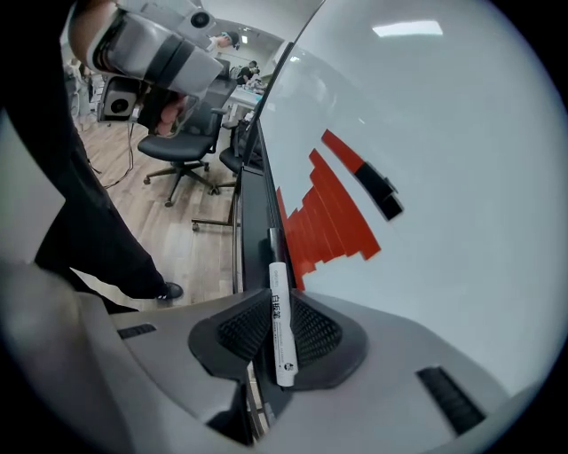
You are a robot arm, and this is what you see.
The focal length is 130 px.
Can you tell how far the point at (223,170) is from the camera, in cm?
143.4
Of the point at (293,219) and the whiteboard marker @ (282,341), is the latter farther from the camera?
no
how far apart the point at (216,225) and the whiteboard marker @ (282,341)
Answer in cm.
109.8
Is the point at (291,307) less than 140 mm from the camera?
yes
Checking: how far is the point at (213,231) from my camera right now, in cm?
99.2
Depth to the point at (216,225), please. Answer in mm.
1034
